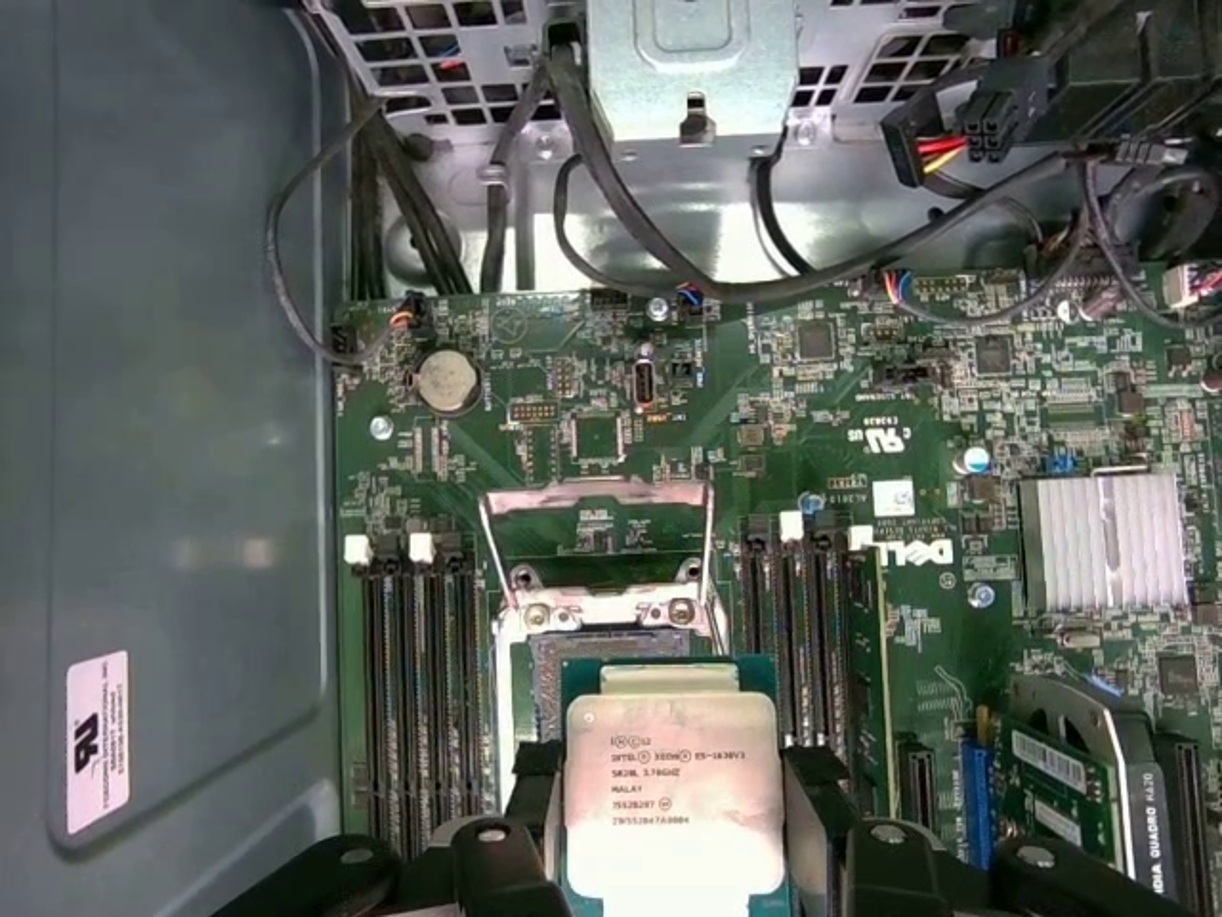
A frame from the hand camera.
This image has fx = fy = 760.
After exchanging the two side halves of this picture, would the left half contain the part of the circuit board located at 850,411? yes
A hand reaching in from which edge of the photo is more likely to knock the circuit board located at 850,411, left or right? right
